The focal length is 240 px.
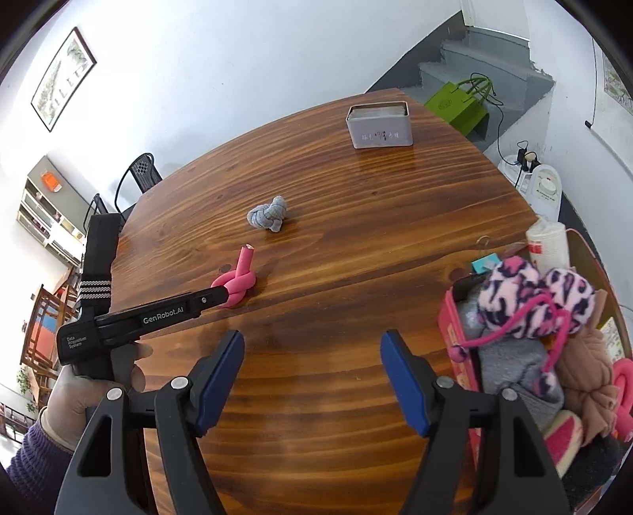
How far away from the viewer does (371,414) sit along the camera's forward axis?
0.580 ft

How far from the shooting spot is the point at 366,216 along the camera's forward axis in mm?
296

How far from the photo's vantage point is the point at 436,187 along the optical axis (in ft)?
0.935

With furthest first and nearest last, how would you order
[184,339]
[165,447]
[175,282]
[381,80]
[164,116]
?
[164,116] > [381,80] > [175,282] > [184,339] > [165,447]

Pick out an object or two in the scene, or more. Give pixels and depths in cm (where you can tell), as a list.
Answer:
- grey tin box (380,127): 33.8 cm
- knotted grey sock (269,216): 31.5 cm
- red container (447,318): 16.4 cm
- white roll (548,244)
- green bag (461,103): 71.5 cm

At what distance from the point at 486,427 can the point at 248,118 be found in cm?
206.9

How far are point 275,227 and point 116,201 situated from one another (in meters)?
2.140

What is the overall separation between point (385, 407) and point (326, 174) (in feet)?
1.110

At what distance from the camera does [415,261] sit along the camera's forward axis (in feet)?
0.791

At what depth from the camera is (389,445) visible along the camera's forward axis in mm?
156

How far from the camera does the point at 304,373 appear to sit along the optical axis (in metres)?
0.218

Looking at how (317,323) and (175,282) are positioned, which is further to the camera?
(175,282)

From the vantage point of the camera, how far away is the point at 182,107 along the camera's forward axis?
4.724ft

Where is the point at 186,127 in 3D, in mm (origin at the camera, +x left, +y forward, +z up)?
(1061, 1598, 1211)

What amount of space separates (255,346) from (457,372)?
0.202m

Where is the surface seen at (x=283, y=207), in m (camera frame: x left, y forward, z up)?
(0.038, 0.325, 0.086)

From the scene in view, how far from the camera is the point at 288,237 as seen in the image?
32.4cm
